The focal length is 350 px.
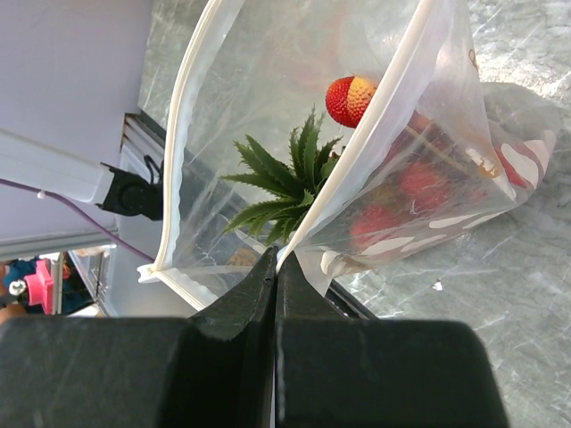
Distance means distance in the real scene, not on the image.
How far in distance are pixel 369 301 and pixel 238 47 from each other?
380 millimetres

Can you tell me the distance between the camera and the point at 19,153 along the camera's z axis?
416 millimetres

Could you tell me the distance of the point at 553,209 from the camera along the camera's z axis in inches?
10.36

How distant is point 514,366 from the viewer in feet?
0.954

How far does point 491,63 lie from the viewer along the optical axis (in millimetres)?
282

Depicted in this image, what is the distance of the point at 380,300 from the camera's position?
374 millimetres

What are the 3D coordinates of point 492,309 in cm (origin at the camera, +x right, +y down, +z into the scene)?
(17.2, 8.4, 29.8)

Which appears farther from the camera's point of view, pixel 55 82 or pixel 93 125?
pixel 93 125

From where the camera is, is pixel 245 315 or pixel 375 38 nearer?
pixel 245 315

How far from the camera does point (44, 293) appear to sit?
1361 millimetres

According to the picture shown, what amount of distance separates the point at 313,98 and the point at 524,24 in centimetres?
21.4

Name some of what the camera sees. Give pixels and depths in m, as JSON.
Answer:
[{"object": "bag", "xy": [268, 116], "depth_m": 0.464}]

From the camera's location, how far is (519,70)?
269 mm

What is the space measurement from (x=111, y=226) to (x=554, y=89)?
88.9cm

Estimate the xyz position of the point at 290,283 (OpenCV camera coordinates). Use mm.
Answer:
(-1, 20, 101)

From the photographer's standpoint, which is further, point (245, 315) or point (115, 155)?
point (115, 155)

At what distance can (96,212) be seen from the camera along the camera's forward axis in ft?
2.692

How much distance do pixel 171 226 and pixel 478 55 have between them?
0.912 feet
